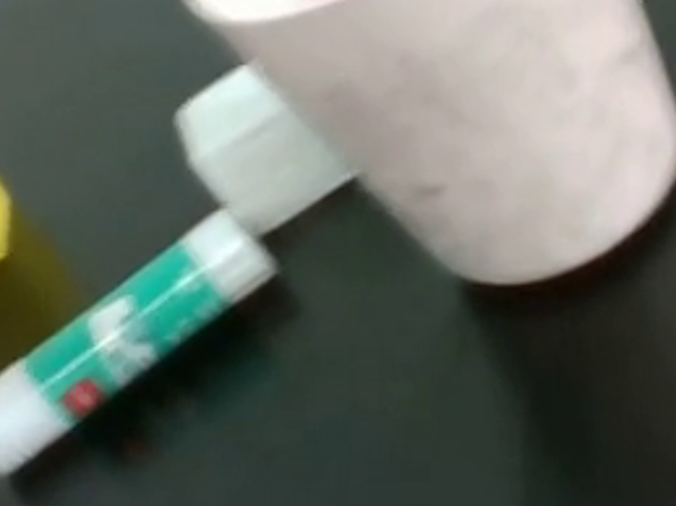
Tell me the distance between the camera and the pink cup at pixel 439,19. In cm, please. Just the number.
Answer: 23.9
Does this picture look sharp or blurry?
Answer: The picture looks blurry.
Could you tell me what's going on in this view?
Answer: A glue stick with a green label lies on a dark surface, with its end close to a pale, faceted object. A large, pale pink, cup-like object is at the upper right, partly cut off by the frame. A bit of something yellow shows at the left edge.
So how far away from us is the point at 3,460 in this picture? In cm, please. Just the number.
Answer: 33.7
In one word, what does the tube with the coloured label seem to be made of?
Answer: Plastic
